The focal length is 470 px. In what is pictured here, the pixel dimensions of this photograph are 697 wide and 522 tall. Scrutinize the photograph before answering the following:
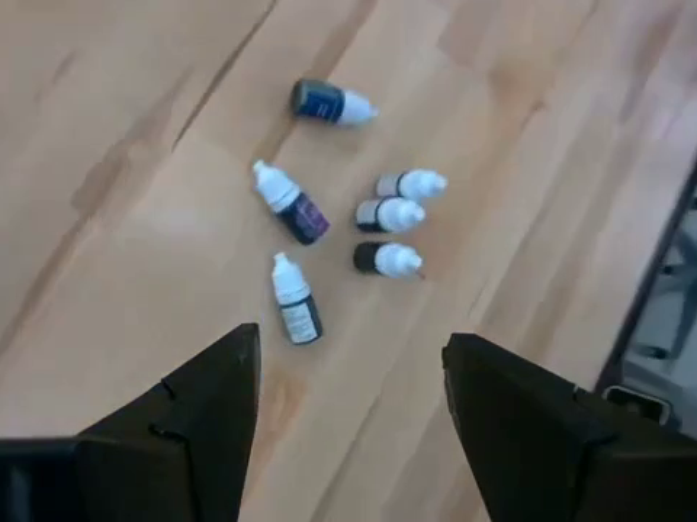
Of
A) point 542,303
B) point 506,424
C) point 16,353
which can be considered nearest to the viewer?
point 506,424

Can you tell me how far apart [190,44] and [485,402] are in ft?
0.694

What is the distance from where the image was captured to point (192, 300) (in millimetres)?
229

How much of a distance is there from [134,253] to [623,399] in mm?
361

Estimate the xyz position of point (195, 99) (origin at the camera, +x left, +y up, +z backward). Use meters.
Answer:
(0.074, 0.078, -0.223)

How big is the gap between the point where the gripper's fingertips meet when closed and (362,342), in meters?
0.172

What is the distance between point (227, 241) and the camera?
0.772 ft

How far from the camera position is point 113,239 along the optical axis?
209 mm

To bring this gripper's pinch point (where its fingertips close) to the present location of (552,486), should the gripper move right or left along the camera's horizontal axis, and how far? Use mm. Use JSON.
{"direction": "right", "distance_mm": 27}

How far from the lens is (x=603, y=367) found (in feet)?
1.298

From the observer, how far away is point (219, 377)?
75 millimetres

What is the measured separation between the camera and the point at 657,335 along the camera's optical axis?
1.969 m

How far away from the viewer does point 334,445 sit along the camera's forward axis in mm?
275

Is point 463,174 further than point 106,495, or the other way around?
point 463,174

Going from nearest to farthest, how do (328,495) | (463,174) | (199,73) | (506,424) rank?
1. (506,424)
2. (199,73)
3. (328,495)
4. (463,174)

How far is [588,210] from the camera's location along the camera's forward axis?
1.225 ft

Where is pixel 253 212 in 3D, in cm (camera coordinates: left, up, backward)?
(5.0, 2.5, -24.1)

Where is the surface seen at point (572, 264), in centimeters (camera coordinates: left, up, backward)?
(-16.9, -0.3, -36.8)

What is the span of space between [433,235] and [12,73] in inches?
9.18

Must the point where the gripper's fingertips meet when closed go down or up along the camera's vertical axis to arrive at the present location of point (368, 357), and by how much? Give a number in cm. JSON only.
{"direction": "down", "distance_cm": 3.8}

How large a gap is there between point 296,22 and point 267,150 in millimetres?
70

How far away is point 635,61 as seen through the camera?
1.280ft

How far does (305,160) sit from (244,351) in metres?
0.182

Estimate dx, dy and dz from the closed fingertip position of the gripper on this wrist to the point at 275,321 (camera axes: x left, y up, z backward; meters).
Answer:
(0.042, -0.012, -0.141)

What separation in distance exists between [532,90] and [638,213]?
0.154 meters

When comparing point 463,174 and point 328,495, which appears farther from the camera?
point 463,174

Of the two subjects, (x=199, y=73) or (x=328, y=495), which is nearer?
(x=199, y=73)
